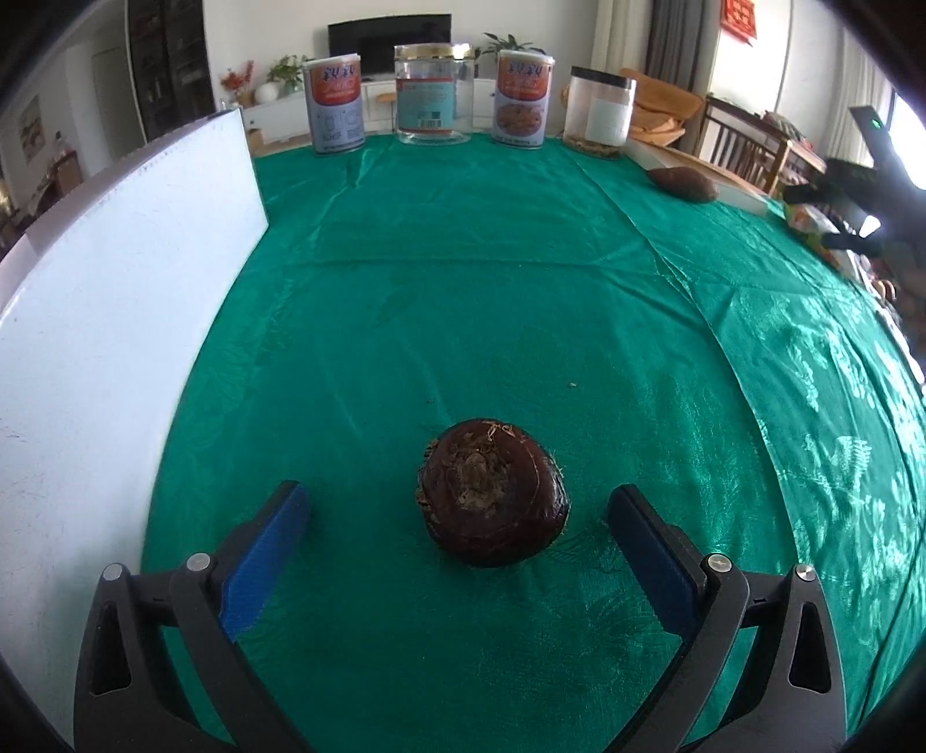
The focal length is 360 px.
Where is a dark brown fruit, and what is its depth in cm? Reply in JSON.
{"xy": [493, 500], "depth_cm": 9.0}
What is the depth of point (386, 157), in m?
0.304
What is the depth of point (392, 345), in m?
0.151
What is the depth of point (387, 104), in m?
1.864
